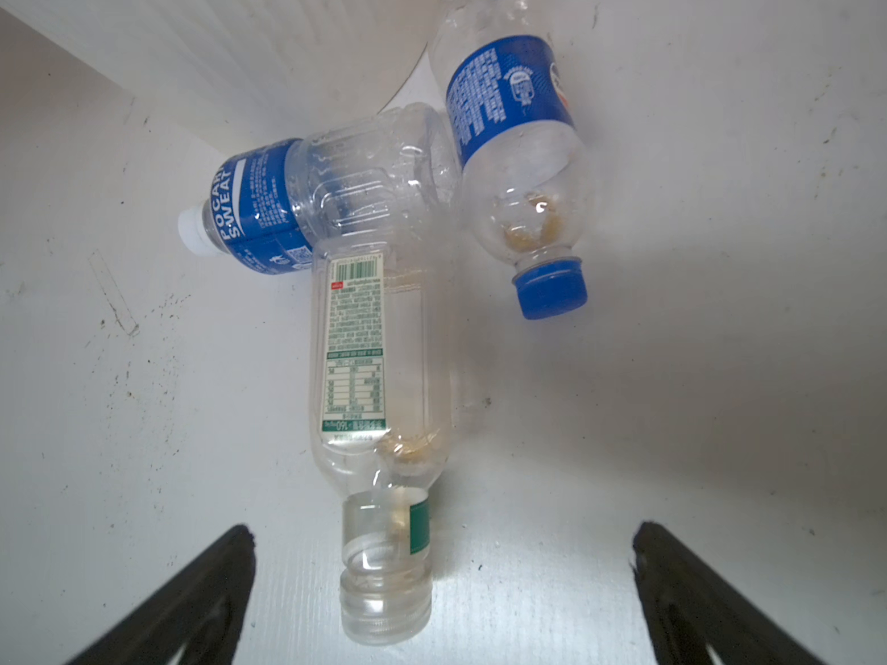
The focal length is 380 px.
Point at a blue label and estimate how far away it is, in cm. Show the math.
Location: (506, 86)
Opposite edges: (449, 114), (557, 74)
Apparent size = sqrt((557 - 449)^2 + (114 - 74)^2) = 115 px
Real size ≈ 5.1 cm
Distance from the camera = focal length * real size / apparent size = 380 * 5.1 / 115 = 16.9 cm
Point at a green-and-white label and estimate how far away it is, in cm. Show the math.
Location: (354, 399)
Opposite edges: (350, 257), (354, 440)
Apparent size = sqrt((354 - 350)^2 + (440 - 257)^2) = 183 px
Real size ≈ 7.6 cm
Distance from the camera = focal length * real size / apparent size = 380 * 7.6 / 183 = 15.8 cm
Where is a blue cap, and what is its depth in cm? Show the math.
Location: (551, 287)
Opposite edges: (518, 298), (583, 279)
Apparent size = sqrt((583 - 518)^2 + (298 - 279)^2) = 68 px
Real size ≈ 2.9 cm
Distance from the camera = focal length * real size / apparent size = 380 * 2.9 / 68 = 16.2 cm
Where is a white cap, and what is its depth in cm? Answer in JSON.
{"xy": [191, 219], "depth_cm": 22.3}
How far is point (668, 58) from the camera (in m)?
0.210
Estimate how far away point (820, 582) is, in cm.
15.4
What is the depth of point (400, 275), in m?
0.185
